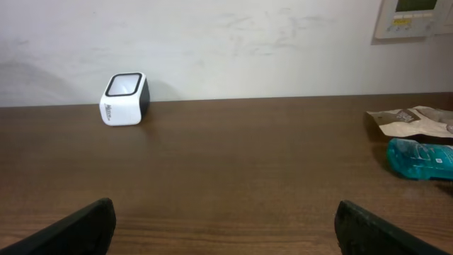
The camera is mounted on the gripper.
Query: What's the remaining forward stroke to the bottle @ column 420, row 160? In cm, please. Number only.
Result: 20.1
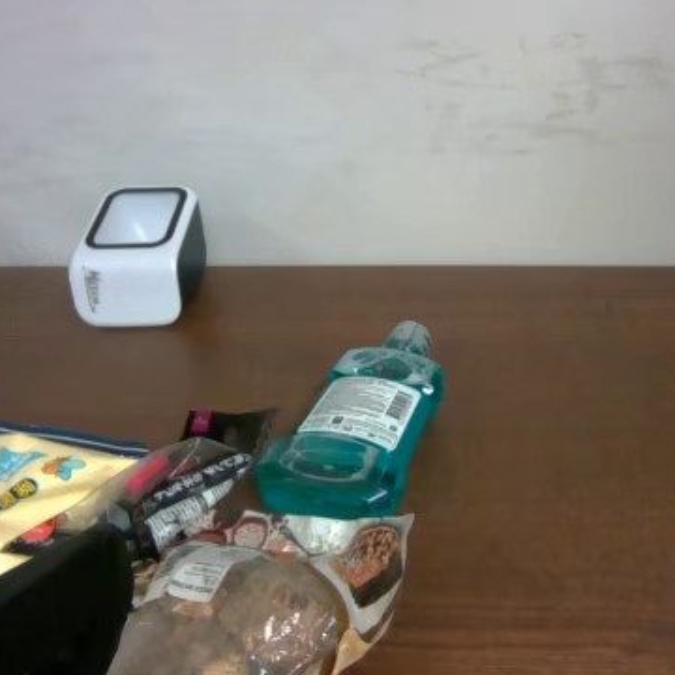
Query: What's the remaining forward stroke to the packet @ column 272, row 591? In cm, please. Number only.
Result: 10.9
